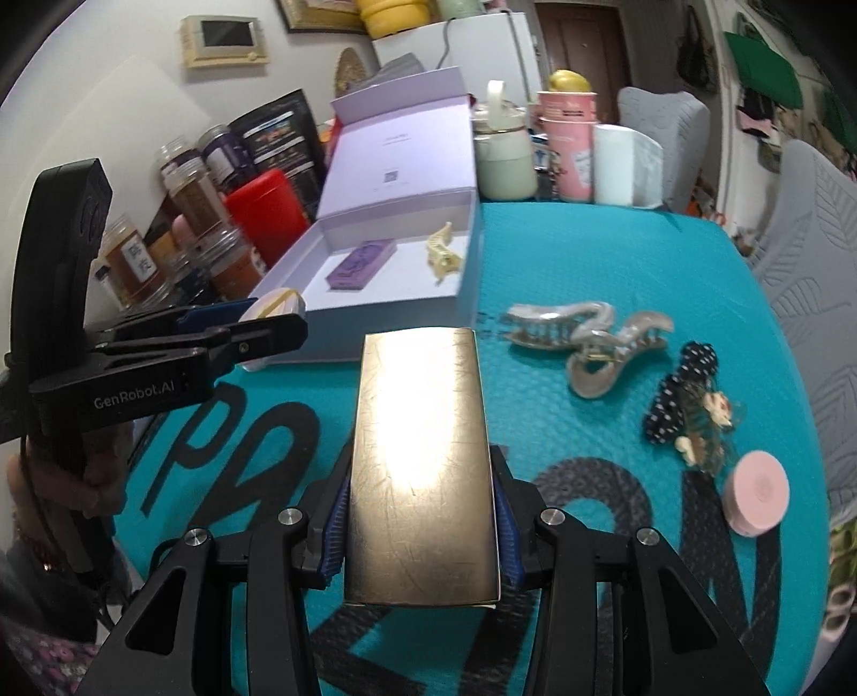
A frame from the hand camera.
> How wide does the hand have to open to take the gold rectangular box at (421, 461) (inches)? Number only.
1.7
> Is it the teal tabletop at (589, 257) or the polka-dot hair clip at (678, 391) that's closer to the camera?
polka-dot hair clip
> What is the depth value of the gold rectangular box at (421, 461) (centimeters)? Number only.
9.9
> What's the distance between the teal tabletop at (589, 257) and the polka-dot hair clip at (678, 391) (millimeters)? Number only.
196
